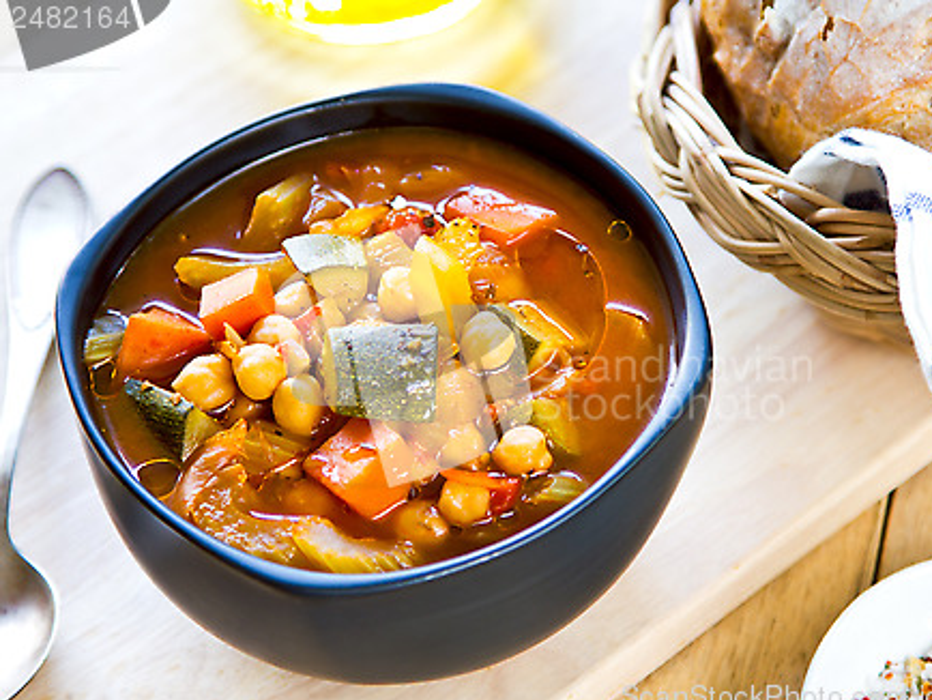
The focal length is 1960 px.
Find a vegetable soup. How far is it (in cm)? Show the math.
Position in the image: (379, 348)
Edges: (95, 387), (666, 310)
Size in the image = √((666 − 95)² + (387 − 310)²) = 576 px
Real size ≈ 12.2 cm
Distance = focal length × real size / size in the image = 1960 × 12.2 / 576 = 41.5 cm
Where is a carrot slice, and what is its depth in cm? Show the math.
Position in the image: (499, 215)
Edges: (447, 202), (550, 222)
Size in the image = √((550 − 447)² + (222 − 202)²) = 105 px
Real size ≈ 2.4 cm
Distance = focal length × real size / size in the image = 1960 × 2.4 / 105 = 44.8 cm
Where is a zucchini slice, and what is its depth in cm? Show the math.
Position in the image: (383, 372)
Edges: (323, 363), (434, 378)
Size in the image = √((434 − 323)² + (378 − 363)²) = 112 px
Real size ≈ 2.3 cm
Distance = focal length × real size / size in the image = 1960 × 2.3 / 112 = 40.2 cm
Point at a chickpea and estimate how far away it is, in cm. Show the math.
Position in the image: (207, 381)
Edges: (172, 383), (233, 381)
Size in the image = √((233 − 172)² + (383 − 381)²) = 61 px
Real size ≈ 1.3 cm
Distance = focal length × real size / size in the image = 1960 × 1.3 / 61 = 41.8 cm
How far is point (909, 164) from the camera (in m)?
0.423
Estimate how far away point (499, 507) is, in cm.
39.9
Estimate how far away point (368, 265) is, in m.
0.431
